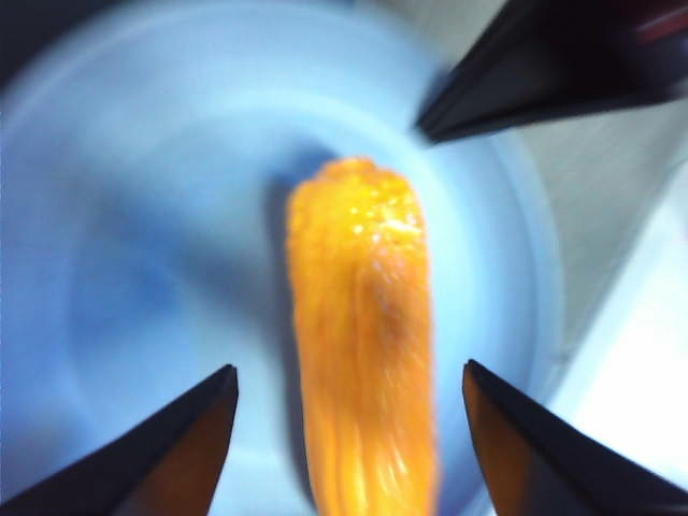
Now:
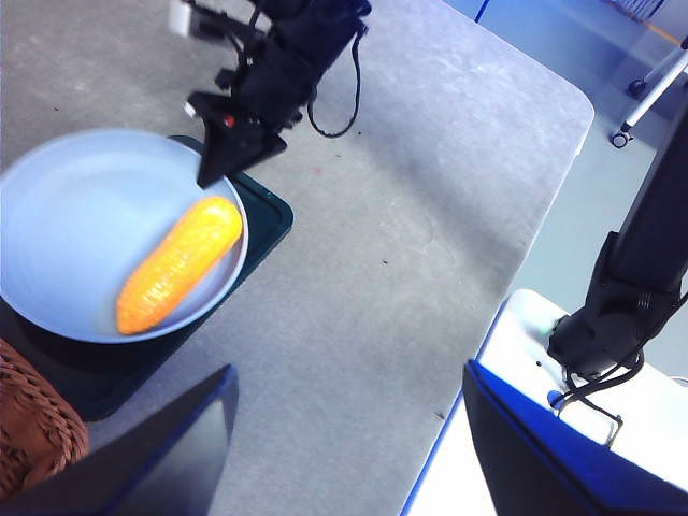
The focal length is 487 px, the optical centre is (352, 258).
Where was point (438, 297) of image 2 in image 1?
[574, 166]
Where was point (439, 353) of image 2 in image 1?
[567, 258]
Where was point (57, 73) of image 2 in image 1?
out of view
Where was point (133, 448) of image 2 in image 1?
on the gripper
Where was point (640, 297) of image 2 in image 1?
out of view
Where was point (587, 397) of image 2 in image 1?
out of view
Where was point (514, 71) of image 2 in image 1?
out of view
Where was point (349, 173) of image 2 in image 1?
out of view
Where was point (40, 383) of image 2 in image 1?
out of view
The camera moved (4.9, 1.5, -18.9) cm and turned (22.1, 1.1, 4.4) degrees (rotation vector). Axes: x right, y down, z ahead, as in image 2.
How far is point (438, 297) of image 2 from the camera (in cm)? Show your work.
Match in image 1: (574, 166)
Lens distortion: small
Corrected for the turn = (574, 166) rotated by (-22.1, -1.1, -4.4) degrees = (561, 340)
Shift in x = 561 − 438 = 123 px
Pixels from centre = 561 − 352 = 209 px
Depth = (focal length × move right − pixels from centre × move ahead) / shift = (487 × 4.9 − 209 × (-18.9)) / 123 = (2386.3 − (-3950.1)) / 123 = 6336.4 / 123 = 51.5 cm
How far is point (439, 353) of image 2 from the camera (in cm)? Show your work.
Match in image 1: (567, 258)
Lens distortion: small
Corrected for the turn = (567, 258) rotated by (-22.1, -1.1, -4.4) degrees = (578, 437)
Shift in x = 578 − 439 = 139 px
Pixels from centre = 578 − 352 = 226 px
Depth = (focal length × move right − pixels from centre × move ahead) / shift = (487 × 4.9 − 226 × (-18.9)) / 139 = (2386.3 − (-4271.4)) / 139 = 6657.7 / 139 = 47.9 cm
